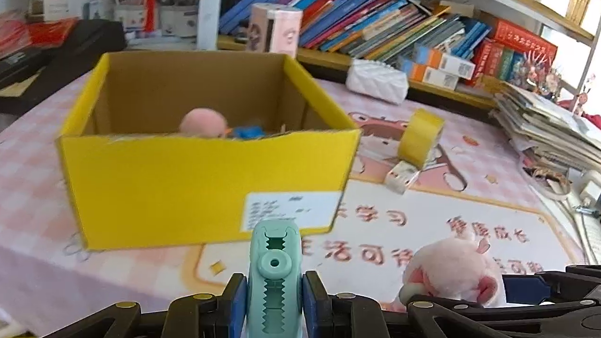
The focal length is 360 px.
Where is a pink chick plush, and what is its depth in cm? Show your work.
Position in the image: (201, 121)
Edges: (181, 123), (226, 123)
Apparent size = 226 - 181 = 45 px
True size: about 4.5 cm
Distance = focal length * true size / apparent size = 360 * 4.5 / 45 = 36.0 cm
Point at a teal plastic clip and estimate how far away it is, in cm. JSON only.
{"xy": [275, 303], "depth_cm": 12.6}
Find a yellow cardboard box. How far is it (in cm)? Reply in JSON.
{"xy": [143, 186], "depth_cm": 25.7}
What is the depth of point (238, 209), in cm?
30.0
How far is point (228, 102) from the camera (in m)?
0.454
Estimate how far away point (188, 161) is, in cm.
25.4
